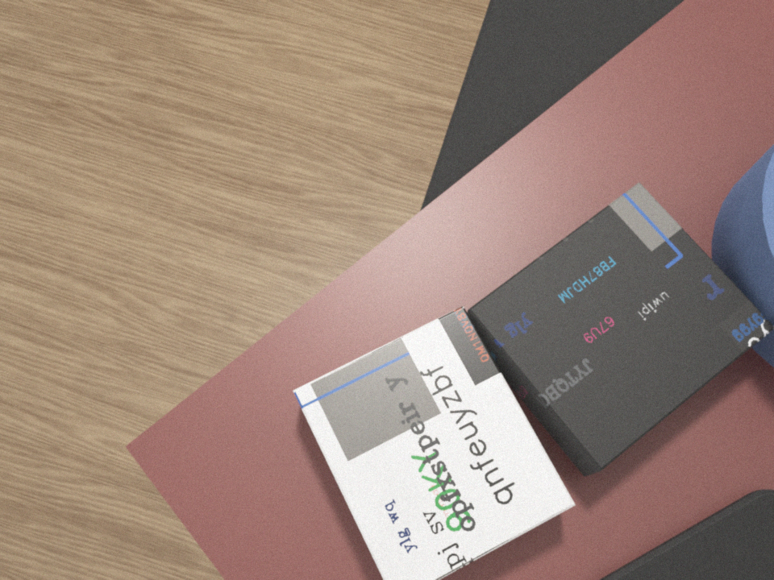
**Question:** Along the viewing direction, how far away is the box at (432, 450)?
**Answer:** Estimated at 11.2 in.

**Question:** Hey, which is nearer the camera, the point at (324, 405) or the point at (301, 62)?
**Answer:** The point at (324, 405) is nearer.

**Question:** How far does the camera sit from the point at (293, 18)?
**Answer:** 53.3 in, roughly.

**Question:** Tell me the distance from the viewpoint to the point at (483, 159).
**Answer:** Around 13.8 in.

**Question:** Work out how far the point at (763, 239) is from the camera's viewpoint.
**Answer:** Estimated at 11.3 in.

